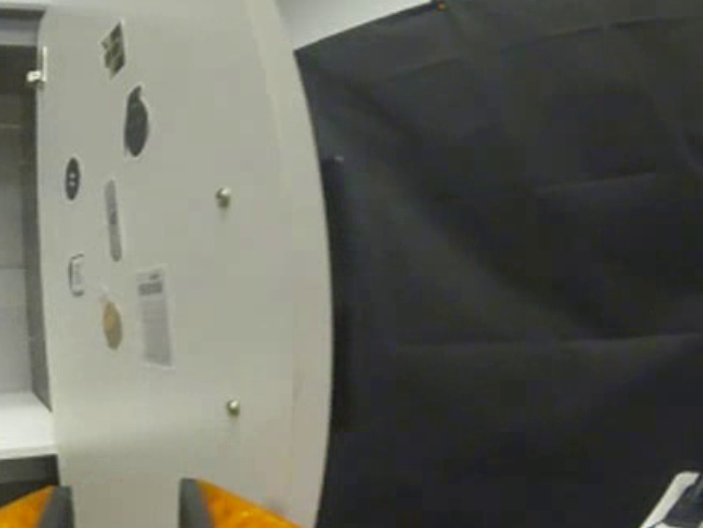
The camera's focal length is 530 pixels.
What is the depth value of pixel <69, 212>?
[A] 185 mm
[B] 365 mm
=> B
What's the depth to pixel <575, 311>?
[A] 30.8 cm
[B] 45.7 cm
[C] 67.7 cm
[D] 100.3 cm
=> D
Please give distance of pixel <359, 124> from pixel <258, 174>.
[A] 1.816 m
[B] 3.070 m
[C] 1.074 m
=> C
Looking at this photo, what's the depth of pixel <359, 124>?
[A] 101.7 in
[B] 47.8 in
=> B
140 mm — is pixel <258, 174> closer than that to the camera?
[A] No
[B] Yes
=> A
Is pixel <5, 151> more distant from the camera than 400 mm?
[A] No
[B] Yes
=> B
